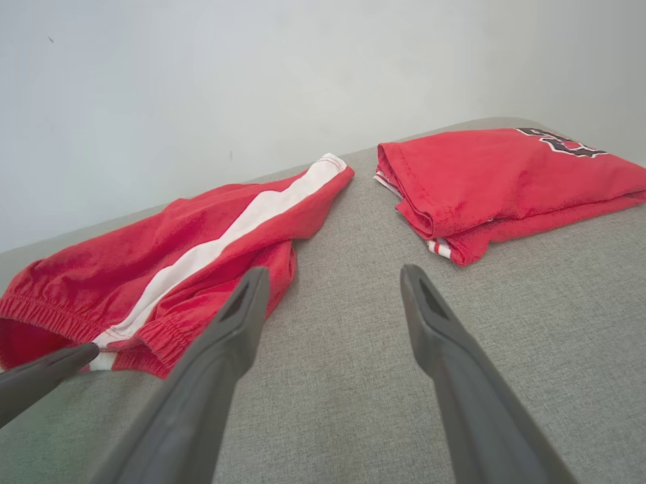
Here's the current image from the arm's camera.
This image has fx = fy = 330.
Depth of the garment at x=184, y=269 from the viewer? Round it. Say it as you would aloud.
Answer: Twenty-six centimetres.
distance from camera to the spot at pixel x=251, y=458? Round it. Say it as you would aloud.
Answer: Eighteen centimetres.
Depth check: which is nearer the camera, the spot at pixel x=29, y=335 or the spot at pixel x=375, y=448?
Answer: The spot at pixel x=375, y=448.
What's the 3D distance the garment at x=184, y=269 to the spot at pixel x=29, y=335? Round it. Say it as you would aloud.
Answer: Twelve centimetres.
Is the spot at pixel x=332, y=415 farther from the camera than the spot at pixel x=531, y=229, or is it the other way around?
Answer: The spot at pixel x=531, y=229.
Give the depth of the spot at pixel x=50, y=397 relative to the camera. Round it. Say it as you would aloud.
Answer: Twenty-four centimetres.
